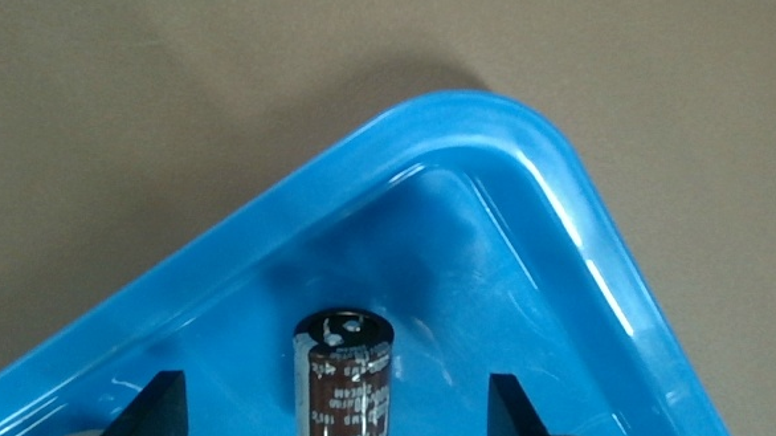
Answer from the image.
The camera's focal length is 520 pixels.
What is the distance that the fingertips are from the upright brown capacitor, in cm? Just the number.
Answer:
2.3
